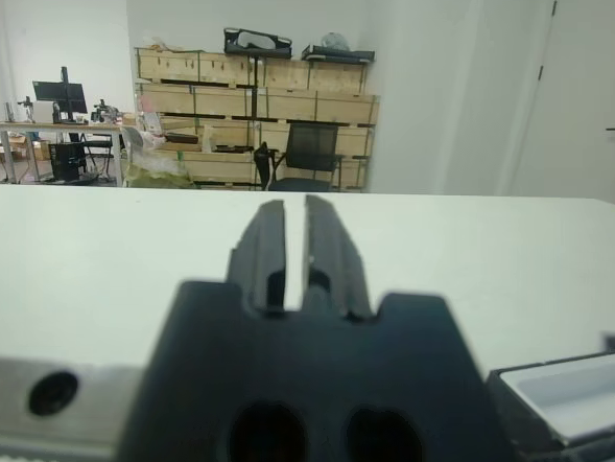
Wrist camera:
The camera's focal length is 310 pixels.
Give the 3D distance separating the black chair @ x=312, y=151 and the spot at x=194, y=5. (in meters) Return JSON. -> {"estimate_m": 1.499}
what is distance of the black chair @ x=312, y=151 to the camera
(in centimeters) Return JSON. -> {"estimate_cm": 243.0}
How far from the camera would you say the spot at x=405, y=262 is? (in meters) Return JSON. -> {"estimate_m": 0.368}
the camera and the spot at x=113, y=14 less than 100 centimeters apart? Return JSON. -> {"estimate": false}
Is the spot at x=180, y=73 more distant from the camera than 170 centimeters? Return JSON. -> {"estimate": true}
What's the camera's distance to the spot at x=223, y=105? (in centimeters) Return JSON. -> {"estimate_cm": 251.4}
